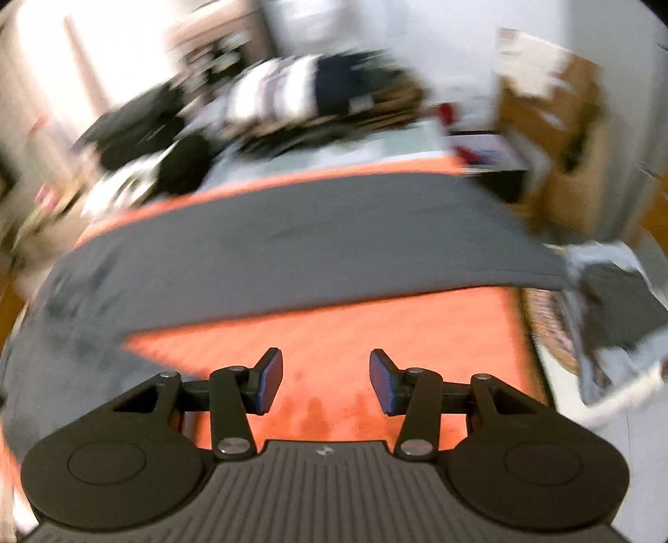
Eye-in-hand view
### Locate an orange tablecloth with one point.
376,334

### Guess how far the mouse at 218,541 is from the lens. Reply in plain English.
I don't see a mouse.

